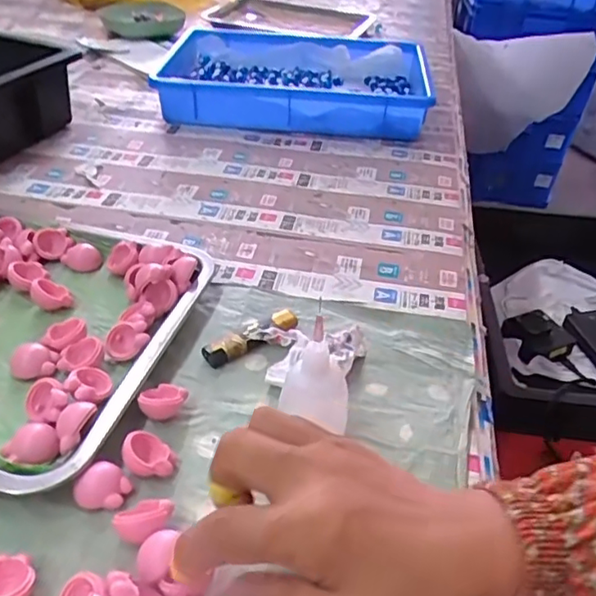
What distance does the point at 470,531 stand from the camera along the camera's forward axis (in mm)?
272

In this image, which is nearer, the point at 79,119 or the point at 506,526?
the point at 506,526

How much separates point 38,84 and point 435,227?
47.3 cm

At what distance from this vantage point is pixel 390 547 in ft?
0.839

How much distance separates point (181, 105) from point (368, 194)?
28.0cm

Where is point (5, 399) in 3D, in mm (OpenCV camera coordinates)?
(-199, 69, 397)

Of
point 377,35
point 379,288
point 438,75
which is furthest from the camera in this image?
point 377,35

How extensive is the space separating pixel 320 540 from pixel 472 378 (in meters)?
0.224

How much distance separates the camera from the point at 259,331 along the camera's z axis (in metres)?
0.447

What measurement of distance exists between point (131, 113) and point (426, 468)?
0.622m

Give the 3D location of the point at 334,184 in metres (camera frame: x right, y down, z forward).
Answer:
(0.041, -0.129, 0.662)

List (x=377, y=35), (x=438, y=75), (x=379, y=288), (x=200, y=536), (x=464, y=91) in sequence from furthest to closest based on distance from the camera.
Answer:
(x=464, y=91) → (x=377, y=35) → (x=438, y=75) → (x=379, y=288) → (x=200, y=536)

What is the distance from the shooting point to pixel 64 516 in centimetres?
33.7

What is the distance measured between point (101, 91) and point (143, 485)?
65.2 cm

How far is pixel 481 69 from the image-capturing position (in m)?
1.191

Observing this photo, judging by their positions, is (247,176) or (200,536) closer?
(200,536)

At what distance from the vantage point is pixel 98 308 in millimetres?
479

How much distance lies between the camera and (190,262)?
48.7cm

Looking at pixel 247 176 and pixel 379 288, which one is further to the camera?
pixel 247 176

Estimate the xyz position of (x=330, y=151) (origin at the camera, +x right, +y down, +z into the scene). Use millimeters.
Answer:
(40, -180, 719)

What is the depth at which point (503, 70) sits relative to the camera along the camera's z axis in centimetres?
120.1

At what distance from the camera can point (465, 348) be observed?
18.15 inches

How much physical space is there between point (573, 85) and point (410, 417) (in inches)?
45.13
